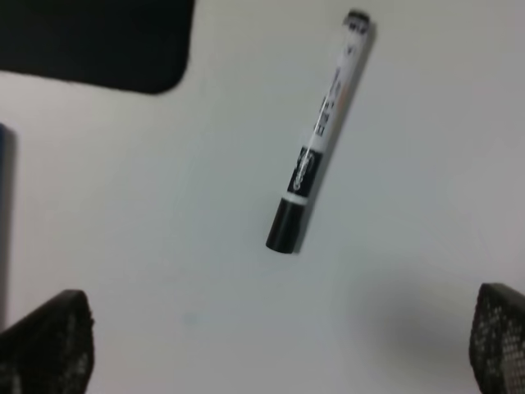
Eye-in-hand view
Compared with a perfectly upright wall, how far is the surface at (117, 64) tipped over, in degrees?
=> 87°
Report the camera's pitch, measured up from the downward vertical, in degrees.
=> 7°
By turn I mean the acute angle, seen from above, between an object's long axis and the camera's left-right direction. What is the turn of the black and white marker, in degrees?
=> 71°
